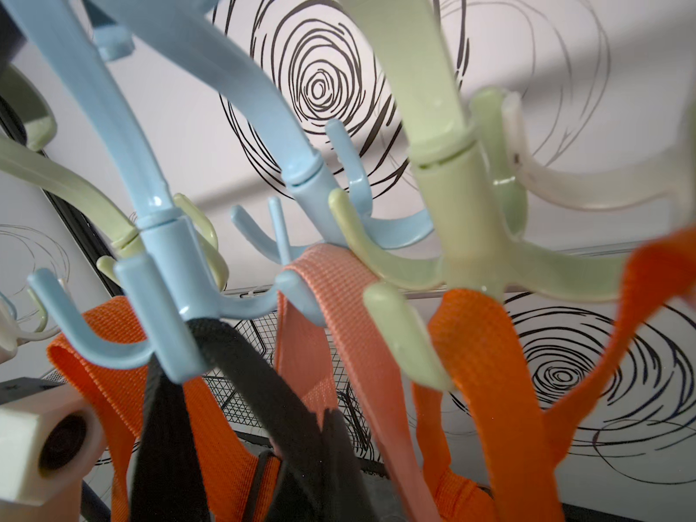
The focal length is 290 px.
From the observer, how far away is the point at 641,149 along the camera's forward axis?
0.30m

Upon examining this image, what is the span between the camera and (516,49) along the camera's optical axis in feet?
0.95

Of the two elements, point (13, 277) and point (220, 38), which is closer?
point (220, 38)

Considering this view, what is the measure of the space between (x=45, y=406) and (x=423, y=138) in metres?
0.16

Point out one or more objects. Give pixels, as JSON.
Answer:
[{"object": "orange strap", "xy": [485, 362]}, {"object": "blue hook", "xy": [163, 271]}, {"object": "pink strap", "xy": [353, 311]}]

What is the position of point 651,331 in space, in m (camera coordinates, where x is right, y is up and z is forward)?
(0.348, -0.076, 0.374)

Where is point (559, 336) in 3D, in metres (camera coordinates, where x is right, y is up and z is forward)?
(0.275, -0.093, 0.414)

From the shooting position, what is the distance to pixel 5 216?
0.54 meters

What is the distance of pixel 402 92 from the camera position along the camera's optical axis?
62 mm

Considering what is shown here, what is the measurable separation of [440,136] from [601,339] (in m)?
0.46

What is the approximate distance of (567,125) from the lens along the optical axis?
12.05 inches

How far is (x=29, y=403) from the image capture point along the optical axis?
0.326 feet

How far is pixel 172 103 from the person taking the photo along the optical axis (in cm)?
42.7

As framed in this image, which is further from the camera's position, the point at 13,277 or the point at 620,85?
the point at 13,277

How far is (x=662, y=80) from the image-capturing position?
0.900 feet

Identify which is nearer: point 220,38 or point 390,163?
point 220,38

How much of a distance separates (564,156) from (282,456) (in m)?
0.37

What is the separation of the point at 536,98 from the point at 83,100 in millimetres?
361
